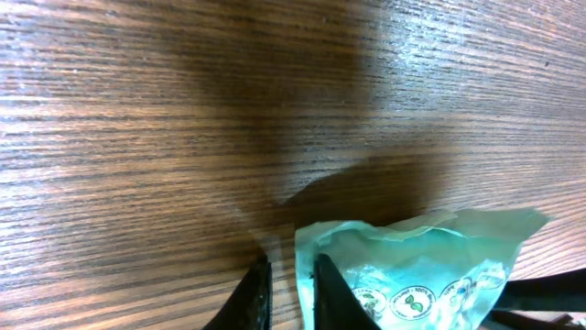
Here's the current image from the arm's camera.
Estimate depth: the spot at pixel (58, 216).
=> Roughly 6.3 cm.
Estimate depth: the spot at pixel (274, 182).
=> Roughly 8.3 cm.
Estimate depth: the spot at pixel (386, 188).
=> Roughly 10.4 cm.
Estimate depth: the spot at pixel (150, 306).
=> Roughly 8.5 cm.
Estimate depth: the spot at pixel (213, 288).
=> Roughly 9.2 cm.
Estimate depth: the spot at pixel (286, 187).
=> Roughly 8.5 cm.
